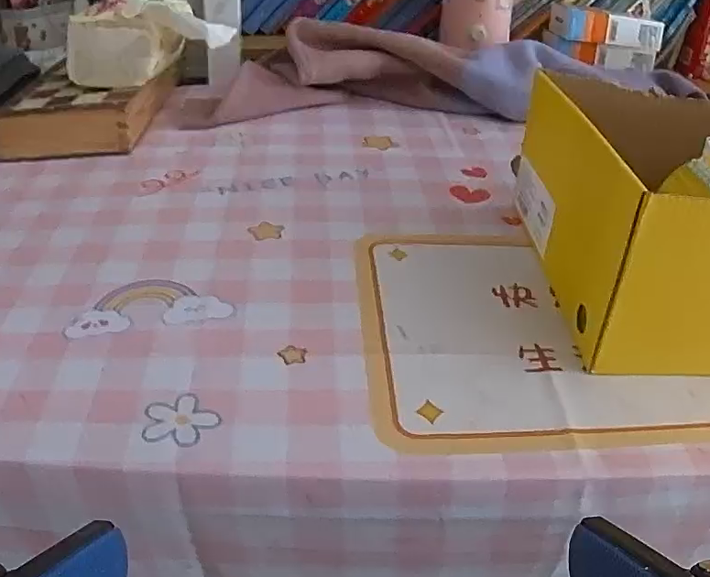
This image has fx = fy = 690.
farther from camera (the point at x=83, y=369 vs the point at x=332, y=153): The point at x=332, y=153
greater camera distance (the point at x=5, y=315, the point at x=574, y=475): The point at x=5, y=315
depth at the point at x=386, y=13: 83.6 centimetres
the point at x=442, y=524 distance from lens: 32.4 centimetres
range to the point at x=200, y=111: 71.1 centimetres
